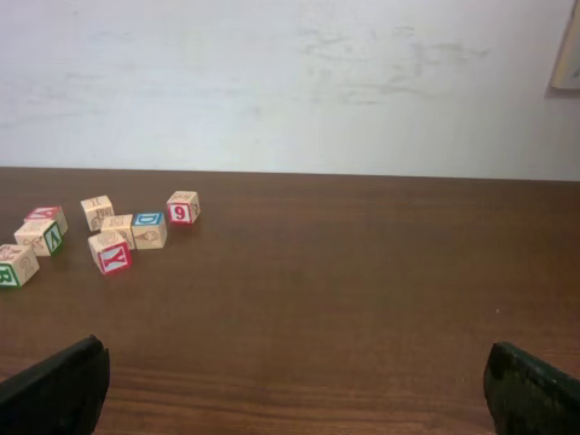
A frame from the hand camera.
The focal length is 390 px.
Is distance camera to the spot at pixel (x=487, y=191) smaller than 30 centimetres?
no
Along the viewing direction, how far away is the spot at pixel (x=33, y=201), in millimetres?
It's about 543 millimetres away.
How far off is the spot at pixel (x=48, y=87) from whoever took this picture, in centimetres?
It's roughly 58.4 centimetres from the lens.
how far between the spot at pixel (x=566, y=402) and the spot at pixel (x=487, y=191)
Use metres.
Straight line: 0.568 metres.
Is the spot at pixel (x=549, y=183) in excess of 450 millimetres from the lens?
yes
